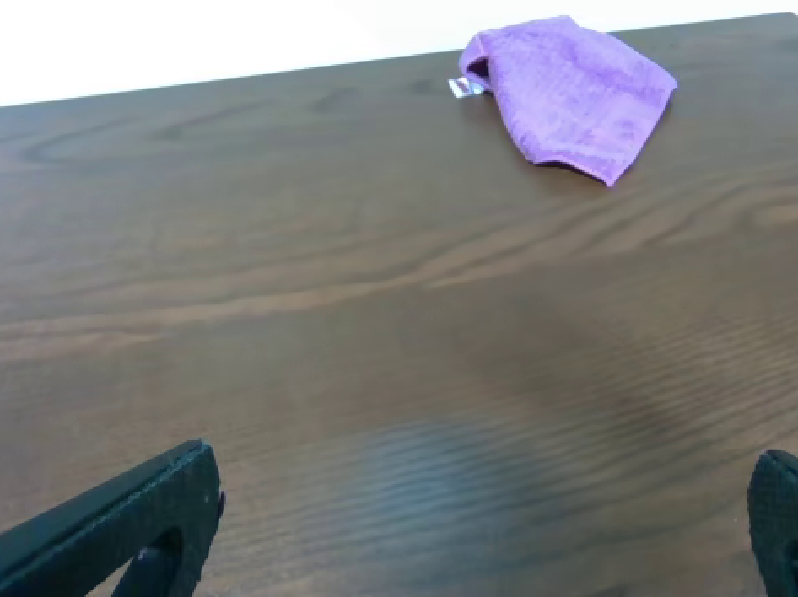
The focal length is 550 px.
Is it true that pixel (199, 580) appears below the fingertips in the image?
Yes.

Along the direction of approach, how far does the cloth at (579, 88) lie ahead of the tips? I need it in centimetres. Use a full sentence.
For the fingertips to be even with the cloth at (579, 88), the arm must advance 43.7 cm.

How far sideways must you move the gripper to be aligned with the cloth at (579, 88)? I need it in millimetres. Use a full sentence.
Laterally, the cloth at (579, 88) lies away from the gripper tips by 85 mm to the right.

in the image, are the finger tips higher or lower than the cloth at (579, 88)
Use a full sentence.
The finger tips are lower in the image.

